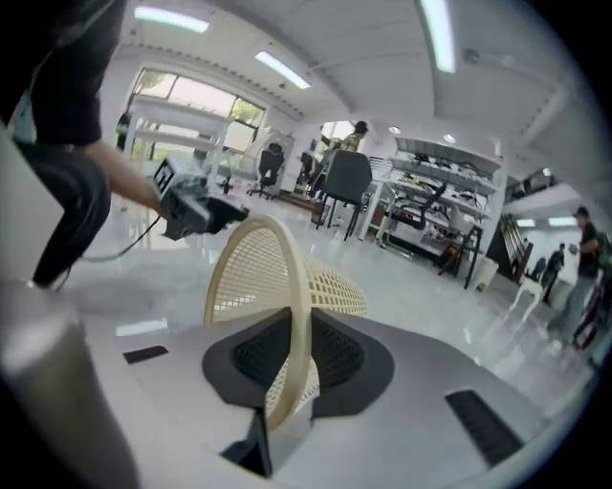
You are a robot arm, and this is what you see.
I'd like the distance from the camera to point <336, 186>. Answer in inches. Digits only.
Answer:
52.0
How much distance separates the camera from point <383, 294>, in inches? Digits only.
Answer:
24.7
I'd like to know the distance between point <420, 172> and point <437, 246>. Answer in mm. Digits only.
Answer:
1392
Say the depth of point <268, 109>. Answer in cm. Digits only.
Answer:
325.9
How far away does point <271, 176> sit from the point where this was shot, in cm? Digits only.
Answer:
300.8
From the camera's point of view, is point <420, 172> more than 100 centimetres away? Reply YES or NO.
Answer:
YES.
